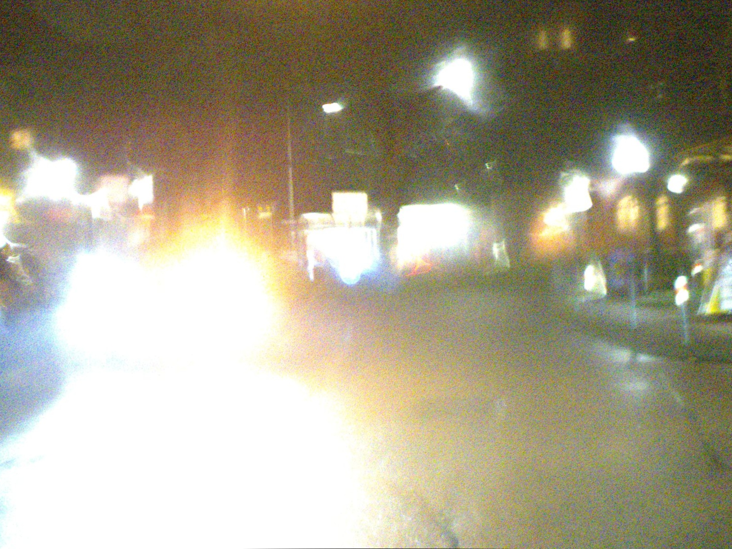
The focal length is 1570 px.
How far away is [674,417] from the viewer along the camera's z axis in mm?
12636

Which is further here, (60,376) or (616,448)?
(60,376)

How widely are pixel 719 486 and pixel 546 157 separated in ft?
94.2

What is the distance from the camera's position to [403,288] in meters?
46.8

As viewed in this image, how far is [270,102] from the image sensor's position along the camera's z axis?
48738 mm

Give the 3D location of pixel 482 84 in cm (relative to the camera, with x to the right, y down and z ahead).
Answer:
(341, -551, 4579)

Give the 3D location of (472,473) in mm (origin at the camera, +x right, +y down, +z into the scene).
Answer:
(679, 1253, 9961)

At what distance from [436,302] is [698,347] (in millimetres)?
26302

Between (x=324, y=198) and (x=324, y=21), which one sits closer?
(x=324, y=198)

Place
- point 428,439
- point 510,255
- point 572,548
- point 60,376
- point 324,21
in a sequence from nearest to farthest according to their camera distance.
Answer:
point 572,548
point 428,439
point 60,376
point 324,21
point 510,255

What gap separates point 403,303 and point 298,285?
3.16 metres

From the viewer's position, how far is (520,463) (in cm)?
1027

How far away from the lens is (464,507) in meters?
8.69

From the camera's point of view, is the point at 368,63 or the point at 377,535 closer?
the point at 377,535

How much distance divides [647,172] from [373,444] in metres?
27.2

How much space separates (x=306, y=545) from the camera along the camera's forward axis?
25.5 ft

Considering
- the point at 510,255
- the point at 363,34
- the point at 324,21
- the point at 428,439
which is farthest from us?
the point at 510,255

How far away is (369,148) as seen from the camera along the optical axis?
46.7 meters

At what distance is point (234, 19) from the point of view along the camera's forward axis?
48712mm

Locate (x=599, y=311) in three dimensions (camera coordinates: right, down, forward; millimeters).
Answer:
(4469, 706, 30013)

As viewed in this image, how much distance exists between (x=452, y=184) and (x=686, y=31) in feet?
52.0

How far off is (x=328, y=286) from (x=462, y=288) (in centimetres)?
400

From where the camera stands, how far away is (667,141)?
122 feet
